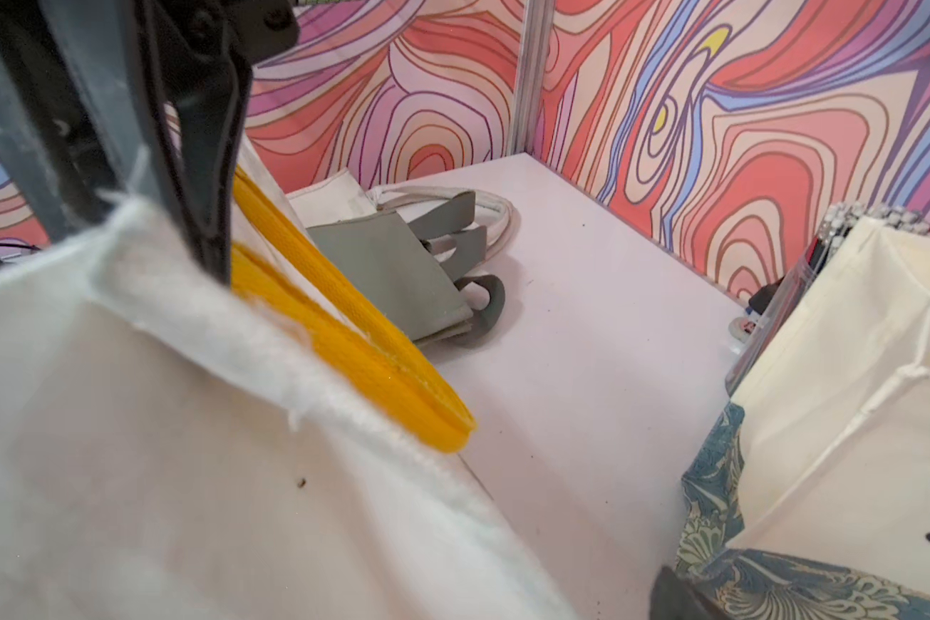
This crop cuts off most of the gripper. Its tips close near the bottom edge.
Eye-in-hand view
<question>Estimate how much forward motion is left before the fingertips draw level with the canvas bag at (909,452).
(a) 8.1 inches
(b) 5.8 inches
(c) 4.1 inches
(d) 11.4 inches</question>
<answer>c</answer>
<question>sideways move needed to align with the canvas bag at (909,452)?
(a) left 8.1 inches
(b) right 8.1 inches</question>
<answer>b</answer>
